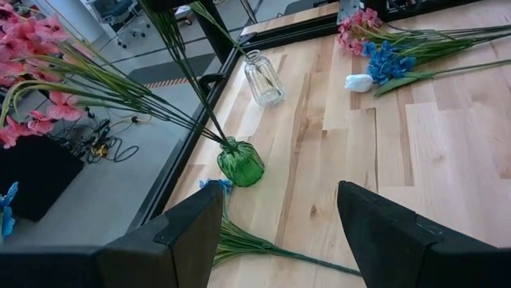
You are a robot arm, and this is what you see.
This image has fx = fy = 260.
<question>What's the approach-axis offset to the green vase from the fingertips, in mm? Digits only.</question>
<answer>282</answer>
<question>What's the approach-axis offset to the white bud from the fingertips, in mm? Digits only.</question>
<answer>378</answer>
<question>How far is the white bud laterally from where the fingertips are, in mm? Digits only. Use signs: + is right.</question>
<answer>171</answer>
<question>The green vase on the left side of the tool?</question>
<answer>Yes</answer>
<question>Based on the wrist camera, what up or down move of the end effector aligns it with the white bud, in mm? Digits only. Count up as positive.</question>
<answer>5</answer>
